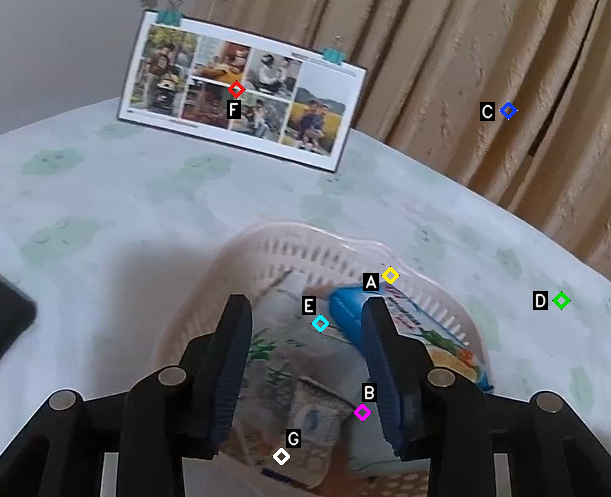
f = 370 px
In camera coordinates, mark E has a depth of 20 centimetres.
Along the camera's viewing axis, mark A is 24 centimetres out.
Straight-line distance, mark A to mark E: 7 centimetres.
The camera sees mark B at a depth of 16 centimetres.
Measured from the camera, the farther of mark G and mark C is mark C.
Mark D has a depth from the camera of 43 centimetres.
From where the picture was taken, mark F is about 41 centimetres away.
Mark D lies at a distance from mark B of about 43 centimetres.
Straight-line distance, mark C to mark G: 93 centimetres.
